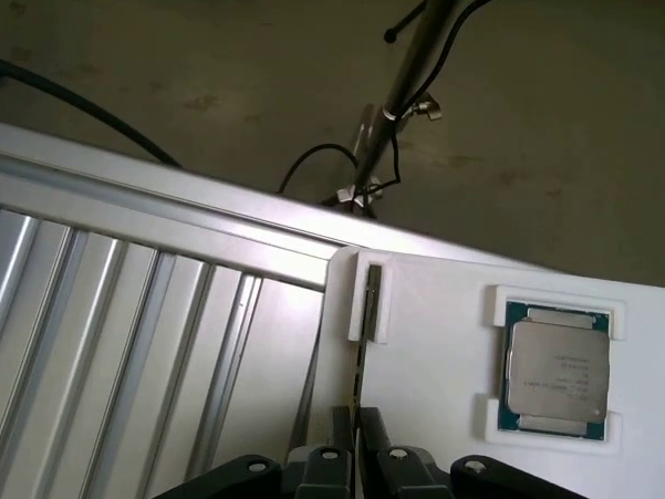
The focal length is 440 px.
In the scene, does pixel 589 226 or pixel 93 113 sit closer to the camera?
pixel 93 113

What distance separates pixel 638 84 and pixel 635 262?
20.56 inches

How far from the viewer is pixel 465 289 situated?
19.4cm

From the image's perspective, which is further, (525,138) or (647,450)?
(525,138)

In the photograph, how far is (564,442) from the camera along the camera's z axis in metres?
0.180

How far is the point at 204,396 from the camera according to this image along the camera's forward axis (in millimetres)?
187

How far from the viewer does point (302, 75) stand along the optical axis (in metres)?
1.154

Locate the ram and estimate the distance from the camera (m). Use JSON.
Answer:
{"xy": [356, 378], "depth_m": 0.183}

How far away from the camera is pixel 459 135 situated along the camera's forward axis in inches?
45.85

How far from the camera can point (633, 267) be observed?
114.0 cm

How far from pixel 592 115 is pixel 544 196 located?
289 mm

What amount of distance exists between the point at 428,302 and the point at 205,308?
9.9cm

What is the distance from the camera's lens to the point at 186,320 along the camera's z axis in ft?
0.627

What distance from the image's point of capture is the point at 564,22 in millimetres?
1272

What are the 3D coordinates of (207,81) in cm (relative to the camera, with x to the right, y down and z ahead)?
(-32.5, -43.7, 112.8)

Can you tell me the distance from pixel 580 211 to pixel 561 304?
3.681ft

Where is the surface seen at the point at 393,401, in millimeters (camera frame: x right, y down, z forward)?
(26, 65, 184)

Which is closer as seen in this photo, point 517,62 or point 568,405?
point 568,405
